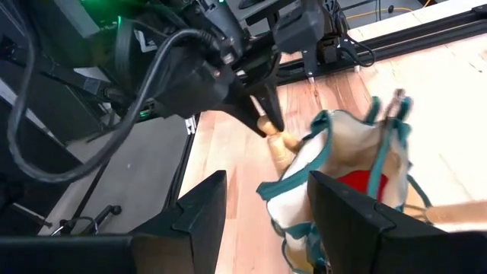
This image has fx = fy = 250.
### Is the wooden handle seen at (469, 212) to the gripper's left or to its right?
right

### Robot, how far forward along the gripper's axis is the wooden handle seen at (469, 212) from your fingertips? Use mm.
approx. 167 mm

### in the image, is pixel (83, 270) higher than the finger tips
no

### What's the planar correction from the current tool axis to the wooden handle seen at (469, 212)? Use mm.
right 277 mm, down 148 mm

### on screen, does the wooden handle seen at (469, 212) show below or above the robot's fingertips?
below

